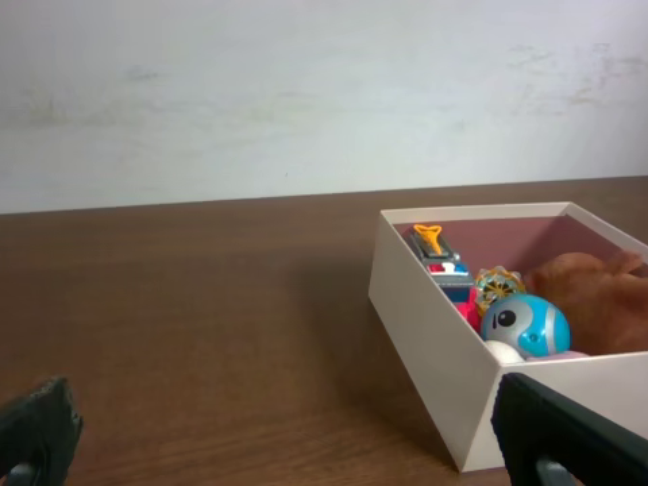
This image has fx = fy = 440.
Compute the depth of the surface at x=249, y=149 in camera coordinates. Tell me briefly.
60.1 cm.
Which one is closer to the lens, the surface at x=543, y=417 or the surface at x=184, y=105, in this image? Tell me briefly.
That's the surface at x=543, y=417.
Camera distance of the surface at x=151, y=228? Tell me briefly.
Approximately 53.2 cm.
